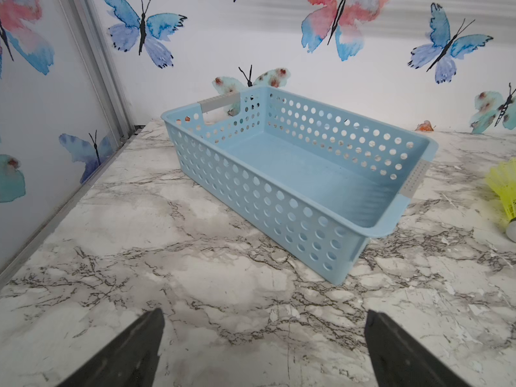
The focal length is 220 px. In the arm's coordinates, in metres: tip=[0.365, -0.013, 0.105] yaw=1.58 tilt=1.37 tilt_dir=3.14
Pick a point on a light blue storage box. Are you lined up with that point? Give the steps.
Light blue storage box: at (319, 172)
Where the gripper would land, going straight down: (257, 384)
Error right in the image ≈ 0.096 m
Error up in the image ≈ 0.253 m
Image right, in the arm's axes = (cos(yaw), sin(yaw)) = (cos(1.58), sin(1.58)) = (-0.009, 1.000)
Image up, in the arm's axes = (-sin(yaw), cos(yaw)) = (-1.000, -0.009)
Move = error right × image right + error up × image up = 0.096 × (-0.009, 1.000) + 0.253 × (-1.000, -0.009) = (-0.254, 0.094) m
Goal = tip + move = (0.365, -0.013) + (-0.254, 0.094) = (0.111, 0.081) m
Length of the move = √((-0.254)² + 0.094²) = 0.271 m
Lined up (within 0.02 m)? 0.271 ≥ 0.02, so no
